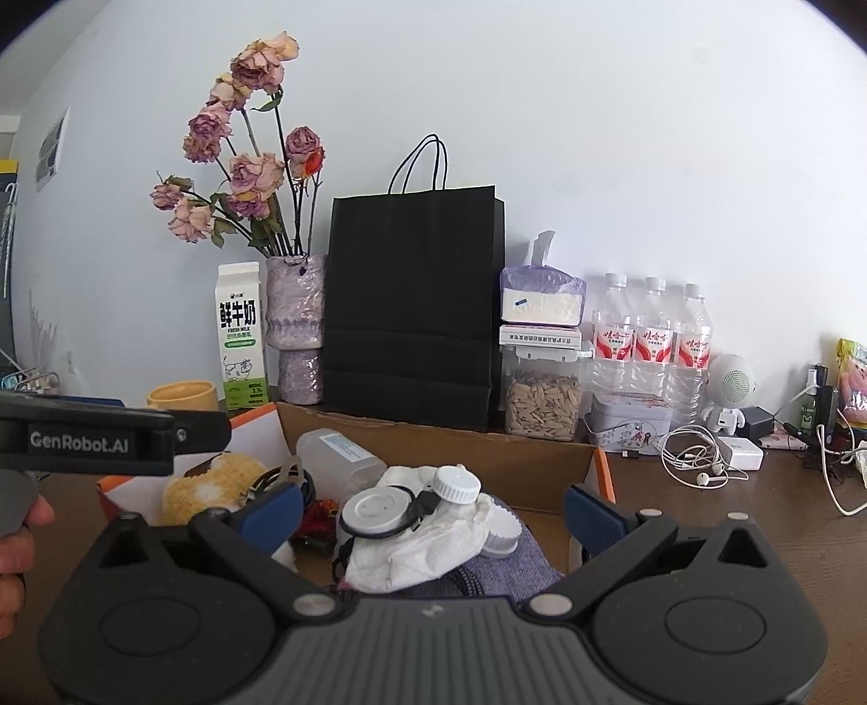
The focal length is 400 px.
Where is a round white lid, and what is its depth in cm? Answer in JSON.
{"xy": [453, 483], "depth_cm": 23.3}
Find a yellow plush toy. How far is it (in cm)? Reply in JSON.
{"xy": [233, 473], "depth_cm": 27.6}
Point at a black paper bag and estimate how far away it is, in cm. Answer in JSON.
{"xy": [411, 341], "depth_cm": 54.6}
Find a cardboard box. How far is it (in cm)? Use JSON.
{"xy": [531, 473], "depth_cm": 33.6}
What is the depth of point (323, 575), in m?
0.26
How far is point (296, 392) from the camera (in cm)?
63.2
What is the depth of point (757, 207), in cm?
43.4
